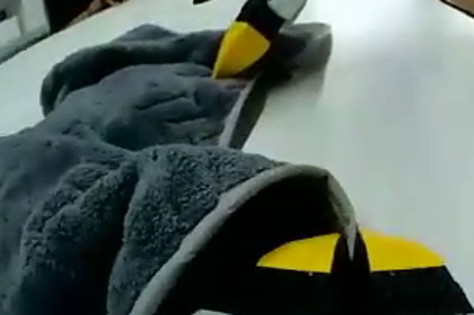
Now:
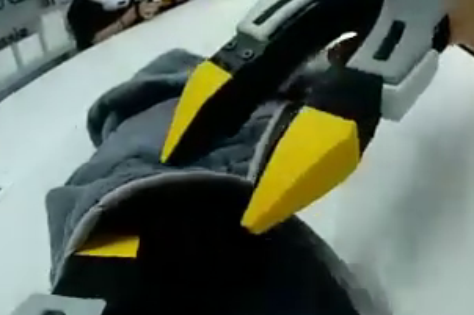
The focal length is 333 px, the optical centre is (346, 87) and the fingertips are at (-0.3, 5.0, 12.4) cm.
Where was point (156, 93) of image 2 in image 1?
[113, 60]
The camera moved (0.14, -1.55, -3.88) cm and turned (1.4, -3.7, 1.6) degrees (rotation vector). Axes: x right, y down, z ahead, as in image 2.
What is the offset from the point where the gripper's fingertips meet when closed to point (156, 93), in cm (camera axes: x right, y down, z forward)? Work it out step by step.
Match in image 1: (113, 60)
Lens distortion: too large to triangulate
Estimated depth: about 25.9 cm
Right of the camera: about -16.7 cm
Down from the camera: about 0.5 cm
From the fingertips = (right, down, depth) - fingertips = (-16.7, 0.5, 25.9) - (-0.3, 5.0, 12.4) = (-16.4, -4.5, 13.5) cm
Would the fingertips close on that exact spot? no
